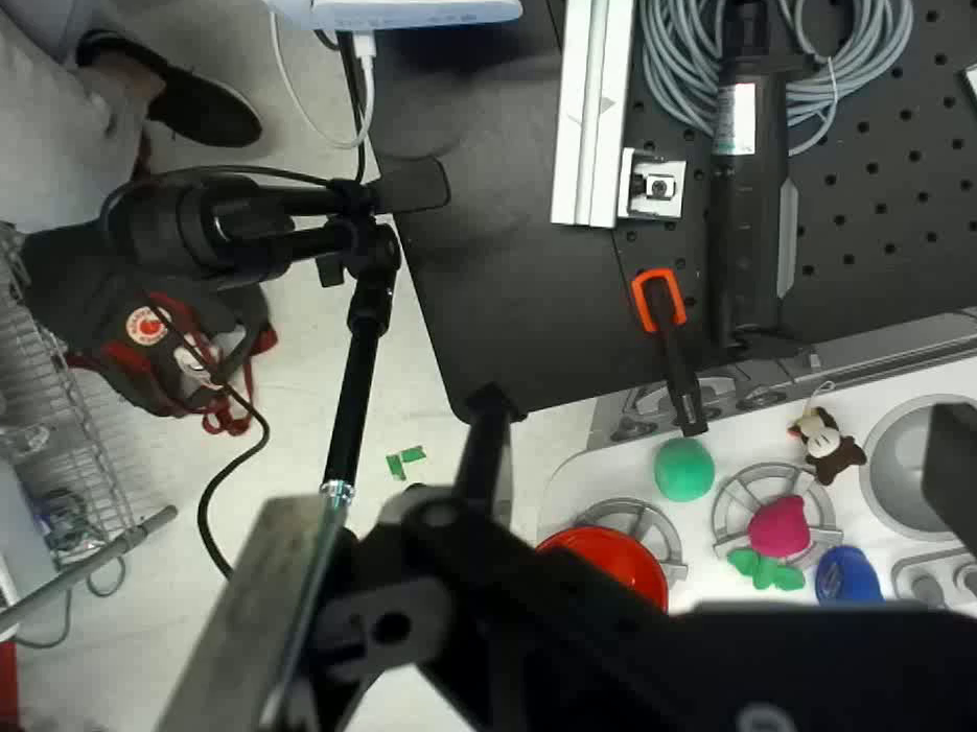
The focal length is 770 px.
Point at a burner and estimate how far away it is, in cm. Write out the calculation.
Pixel: (620, 514)
Edge pixels: (595, 504), (681, 557)
Span in pixels = sqrt((681 - 595)**2 + (557 - 504)**2) = 101 px
Physical span ~ 11.8 cm
Depth = focal length * physical span / span in pixels = 770 * 11.8 / 101 = 90.0 cm
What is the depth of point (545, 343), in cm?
54.1
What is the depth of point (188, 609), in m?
1.510
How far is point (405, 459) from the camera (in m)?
1.415
